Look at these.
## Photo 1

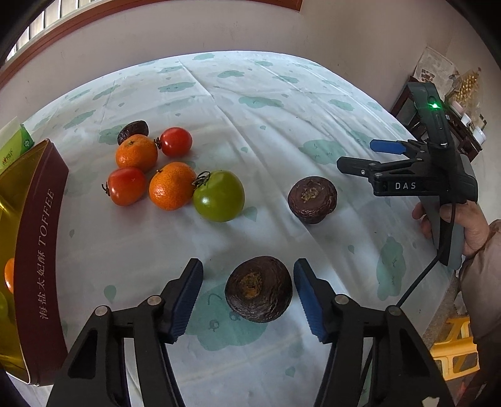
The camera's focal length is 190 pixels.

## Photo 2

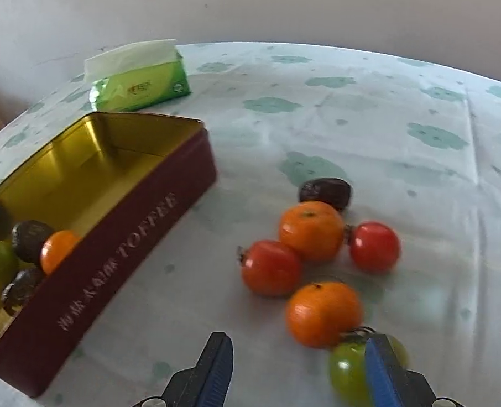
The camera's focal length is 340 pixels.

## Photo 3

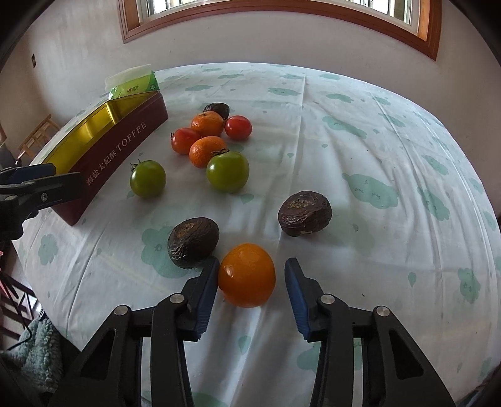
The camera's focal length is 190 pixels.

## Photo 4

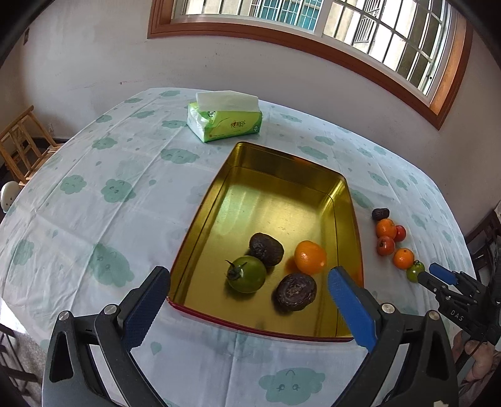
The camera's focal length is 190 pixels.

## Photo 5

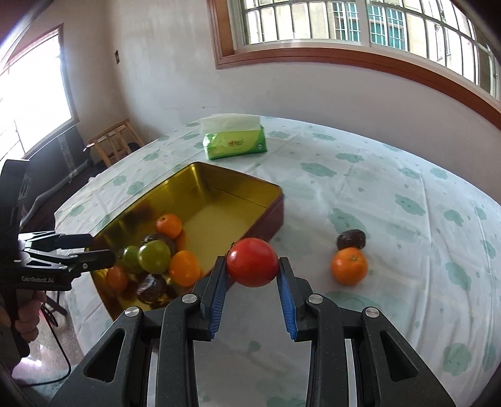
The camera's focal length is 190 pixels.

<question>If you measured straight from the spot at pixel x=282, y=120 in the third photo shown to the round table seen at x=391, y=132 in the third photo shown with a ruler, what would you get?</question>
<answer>approx. 20.0cm</answer>
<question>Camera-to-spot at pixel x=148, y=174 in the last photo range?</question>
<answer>approx. 41.3cm</answer>
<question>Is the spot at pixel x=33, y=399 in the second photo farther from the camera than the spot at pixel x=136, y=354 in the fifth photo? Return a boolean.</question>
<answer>true</answer>
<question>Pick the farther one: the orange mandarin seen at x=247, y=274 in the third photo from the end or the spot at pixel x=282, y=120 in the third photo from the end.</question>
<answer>the spot at pixel x=282, y=120 in the third photo from the end</answer>
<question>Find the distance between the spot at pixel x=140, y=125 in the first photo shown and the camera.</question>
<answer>approx. 15.9cm</answer>
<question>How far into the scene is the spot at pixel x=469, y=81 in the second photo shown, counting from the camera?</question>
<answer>approx. 42.4cm</answer>
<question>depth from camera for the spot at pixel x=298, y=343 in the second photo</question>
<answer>approx. 17.0cm</answer>
